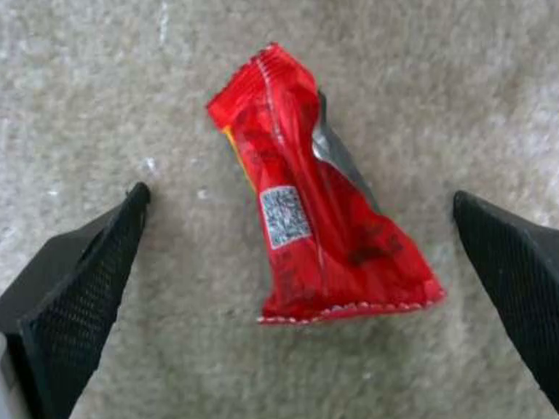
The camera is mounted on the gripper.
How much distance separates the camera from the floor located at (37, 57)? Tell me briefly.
Approximately 12.0 cm.

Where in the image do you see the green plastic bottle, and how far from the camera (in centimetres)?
I can't answer that: there isn't a green plastic bottle in the photo.

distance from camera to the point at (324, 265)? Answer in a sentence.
The camera is 10.3 cm from the point at (324, 265).

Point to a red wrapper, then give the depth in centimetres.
(315, 201), 10.5 cm

